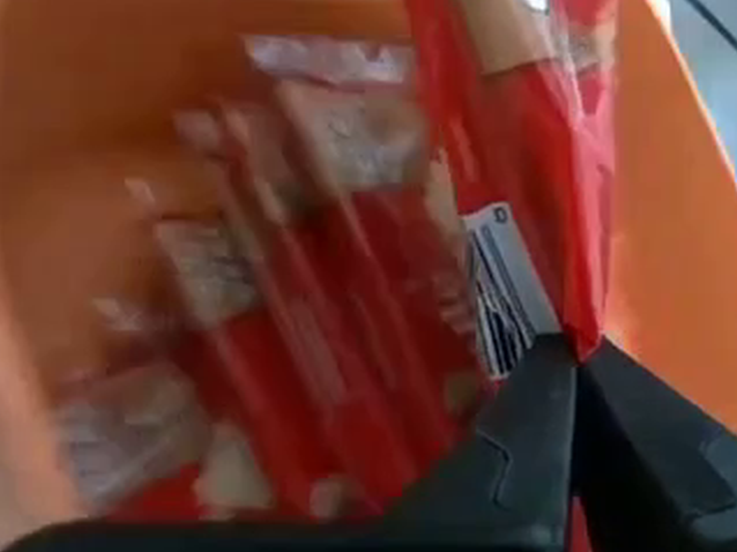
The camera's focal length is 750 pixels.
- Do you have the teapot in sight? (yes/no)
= no
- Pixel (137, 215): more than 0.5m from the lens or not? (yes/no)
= no
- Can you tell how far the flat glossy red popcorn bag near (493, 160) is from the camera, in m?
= 0.11
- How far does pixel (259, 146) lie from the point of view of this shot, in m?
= 0.19
